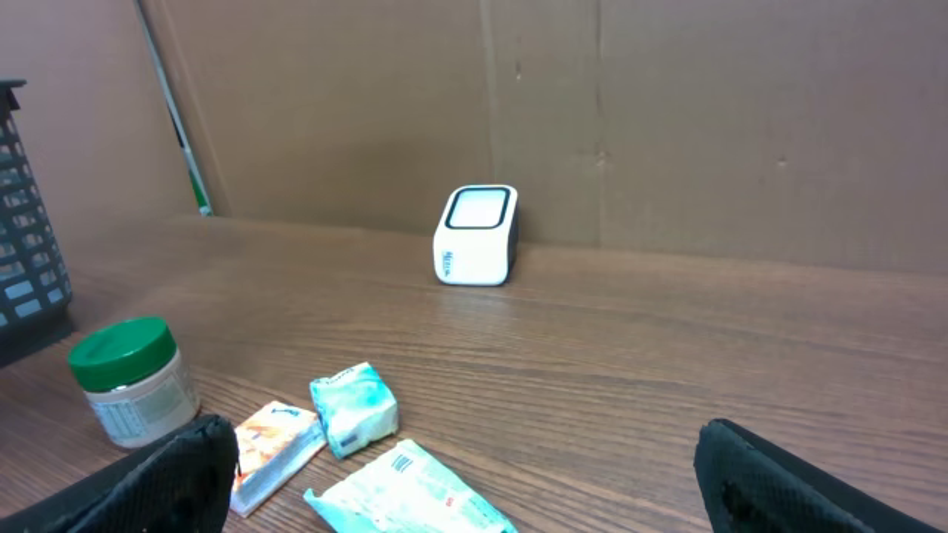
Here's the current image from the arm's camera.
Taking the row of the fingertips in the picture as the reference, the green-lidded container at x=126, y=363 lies above it.
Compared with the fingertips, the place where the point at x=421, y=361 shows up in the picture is higher.
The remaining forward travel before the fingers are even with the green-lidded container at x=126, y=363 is 21.1 cm.
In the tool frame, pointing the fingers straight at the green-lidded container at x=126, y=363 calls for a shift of 25.1 cm left and 13.8 cm down.
